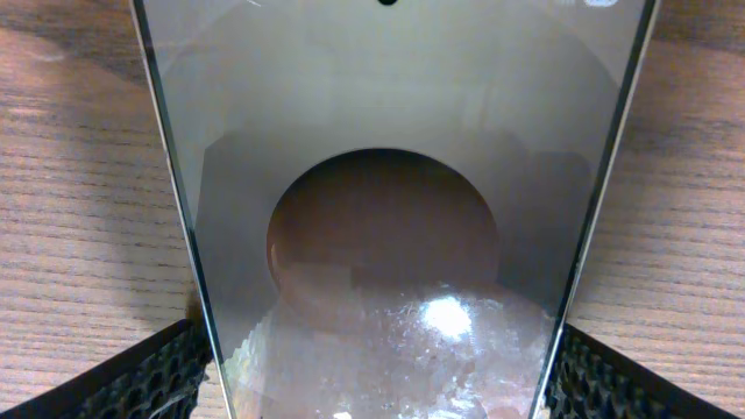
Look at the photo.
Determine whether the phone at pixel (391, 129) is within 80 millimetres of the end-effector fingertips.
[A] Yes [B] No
A
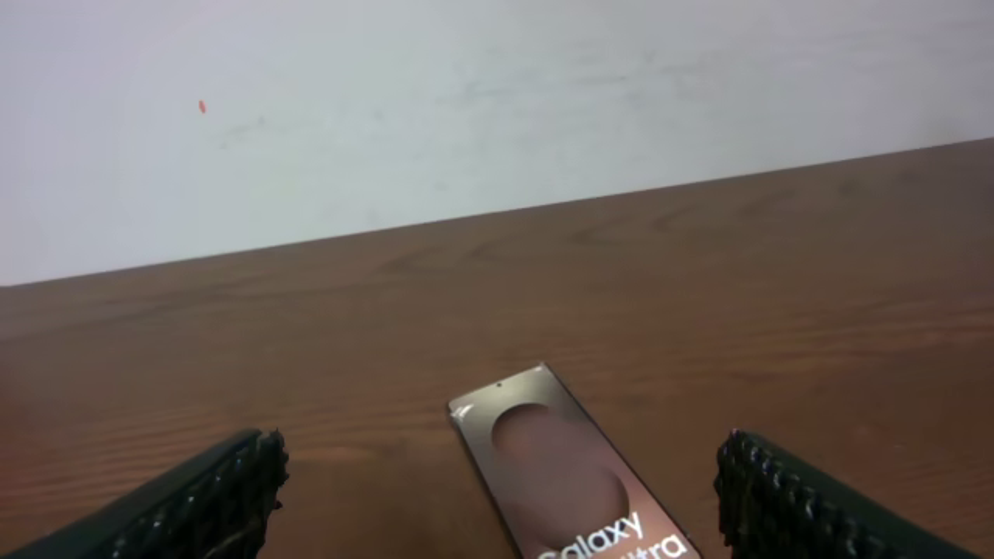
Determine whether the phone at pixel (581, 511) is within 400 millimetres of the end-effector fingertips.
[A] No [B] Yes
B
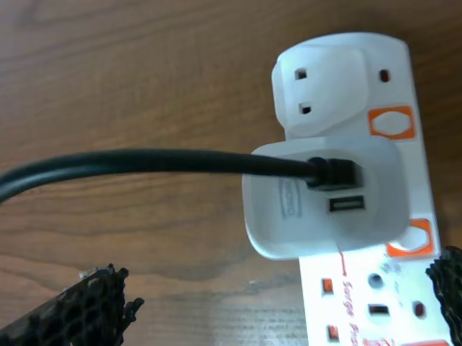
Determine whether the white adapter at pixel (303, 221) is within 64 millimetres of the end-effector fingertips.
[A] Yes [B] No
A
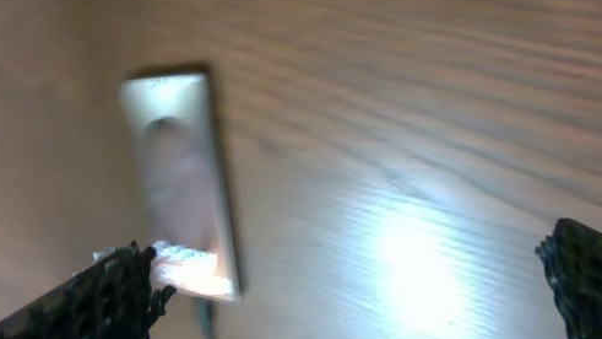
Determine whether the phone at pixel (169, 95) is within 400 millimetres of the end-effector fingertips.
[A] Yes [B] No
A
